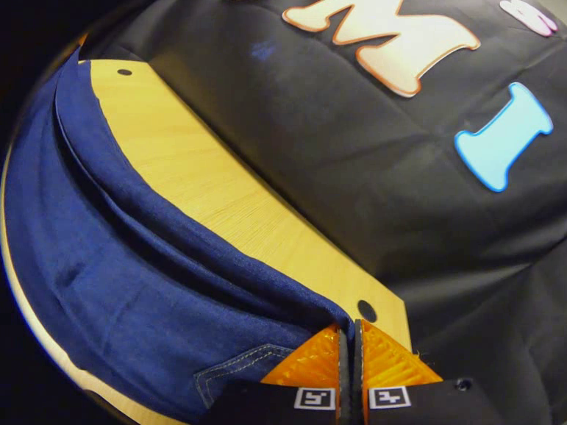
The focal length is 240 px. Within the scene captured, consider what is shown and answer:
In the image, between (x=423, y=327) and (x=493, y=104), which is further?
(x=423, y=327)

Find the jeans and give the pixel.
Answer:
[124,279]

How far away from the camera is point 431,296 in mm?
506

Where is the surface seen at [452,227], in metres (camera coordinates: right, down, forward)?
(0.354, 0.036, 0.402)

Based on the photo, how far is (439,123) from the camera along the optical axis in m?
0.322

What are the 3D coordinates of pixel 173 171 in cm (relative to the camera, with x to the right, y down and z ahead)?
(-17.7, -7.0, 33.4)

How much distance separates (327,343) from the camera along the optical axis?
4.10 inches

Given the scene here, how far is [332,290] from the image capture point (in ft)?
1.272

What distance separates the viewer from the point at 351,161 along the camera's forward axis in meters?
0.400

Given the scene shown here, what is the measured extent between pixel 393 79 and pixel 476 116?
7.14 inches

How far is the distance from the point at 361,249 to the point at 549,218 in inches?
20.95

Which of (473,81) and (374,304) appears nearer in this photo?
(473,81)

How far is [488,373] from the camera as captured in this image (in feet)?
0.993

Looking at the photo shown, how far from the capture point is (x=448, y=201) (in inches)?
14.80

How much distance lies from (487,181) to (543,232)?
292mm

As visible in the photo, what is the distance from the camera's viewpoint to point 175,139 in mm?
383

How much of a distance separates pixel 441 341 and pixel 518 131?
2.302 feet

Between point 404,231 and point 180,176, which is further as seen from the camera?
point 404,231
